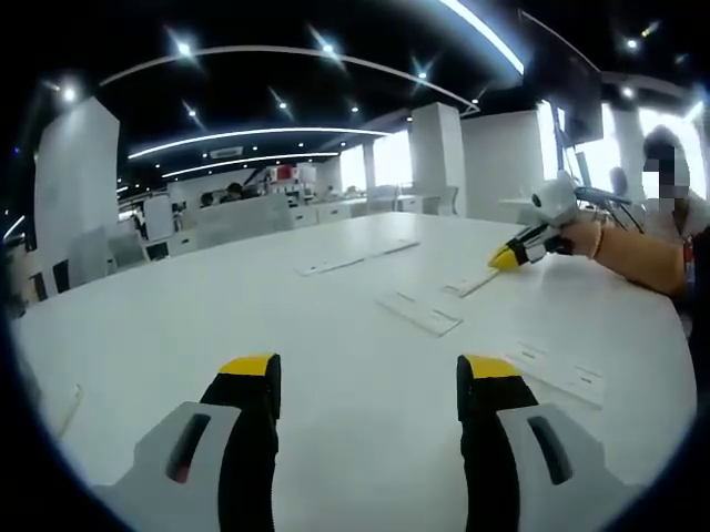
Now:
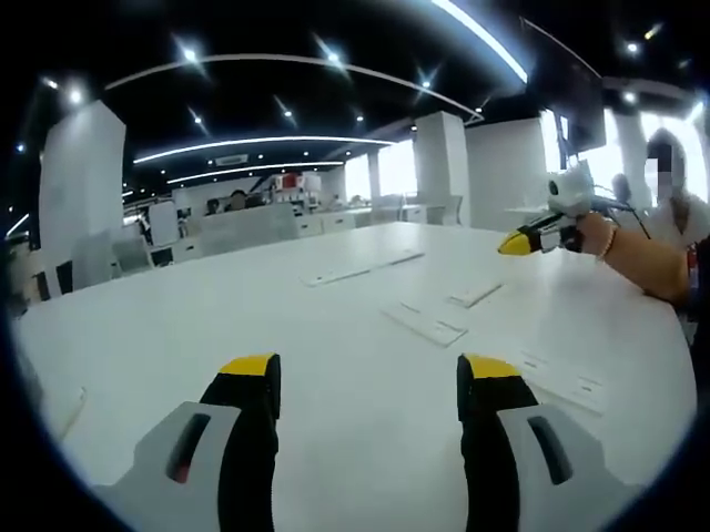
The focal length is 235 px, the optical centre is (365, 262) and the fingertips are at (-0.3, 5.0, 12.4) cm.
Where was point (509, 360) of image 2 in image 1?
[508, 356]
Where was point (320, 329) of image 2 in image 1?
[315, 320]
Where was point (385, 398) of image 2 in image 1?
[381, 390]
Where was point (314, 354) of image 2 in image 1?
[310, 346]
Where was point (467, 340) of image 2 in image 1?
[463, 330]
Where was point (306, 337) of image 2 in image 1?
[302, 329]
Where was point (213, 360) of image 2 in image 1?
[210, 356]
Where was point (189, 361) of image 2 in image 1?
[185, 357]
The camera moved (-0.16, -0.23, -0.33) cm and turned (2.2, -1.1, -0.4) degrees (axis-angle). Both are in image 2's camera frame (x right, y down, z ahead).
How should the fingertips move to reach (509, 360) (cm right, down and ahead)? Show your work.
Same point in image 1: (508, 356)
Lens distortion: too large to triangulate
Depth ≈ 17.8 cm
Right of the camera ≈ 13.7 cm
Down from the camera ≈ 9.3 cm
Offset = (right, down, depth) − fingertips = (13.7, 9.3, 17.8) − (-0.3, 5.0, 12.4) = (14.0, 4.3, 5.4) cm
Would closing now pinch that exact spot? no
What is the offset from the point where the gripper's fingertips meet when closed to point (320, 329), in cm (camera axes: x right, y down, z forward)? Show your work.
Same point in image 1: (315, 320)
Lens distortion: small
Without the rotation = (315, 320) rotated by (-2.2, 1.1, 0.4) degrees = (319, 329)
Parallax in x = 319 − 320 = -1 px, too small to triangulate
Depth ≈ 28.2 cm
Right of the camera ≈ -5.7 cm
Down from the camera ≈ 8.4 cm
Offset = (right, down, depth) − fingertips = (-5.7, 8.4, 28.2) − (-0.3, 5.0, 12.4) = (-5.4, 3.4, 15.8) cm
Would closing now pinch that exact spot? no
